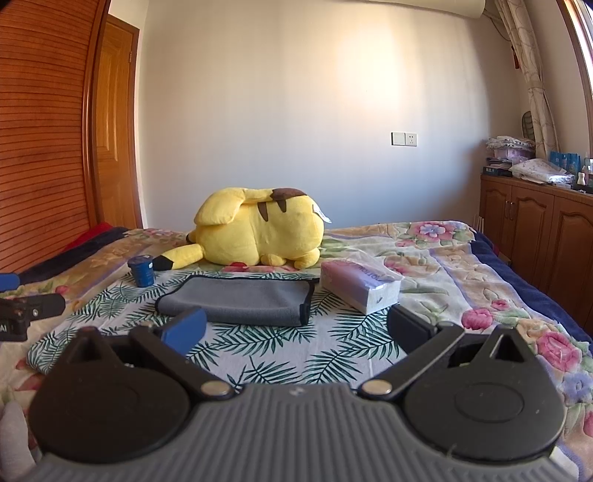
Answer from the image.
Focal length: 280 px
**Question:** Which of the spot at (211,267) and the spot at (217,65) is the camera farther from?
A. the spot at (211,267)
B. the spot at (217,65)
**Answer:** B

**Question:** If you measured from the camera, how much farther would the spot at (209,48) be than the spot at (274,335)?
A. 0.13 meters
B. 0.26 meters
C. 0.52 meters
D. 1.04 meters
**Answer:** D

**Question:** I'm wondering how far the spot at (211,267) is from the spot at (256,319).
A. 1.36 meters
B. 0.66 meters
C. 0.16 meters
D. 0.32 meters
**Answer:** D

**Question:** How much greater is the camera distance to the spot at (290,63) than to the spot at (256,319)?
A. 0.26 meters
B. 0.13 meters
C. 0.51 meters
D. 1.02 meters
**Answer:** D

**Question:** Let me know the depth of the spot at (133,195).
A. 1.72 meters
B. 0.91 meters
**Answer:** A

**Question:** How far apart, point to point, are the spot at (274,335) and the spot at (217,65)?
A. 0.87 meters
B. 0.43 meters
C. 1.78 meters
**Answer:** C

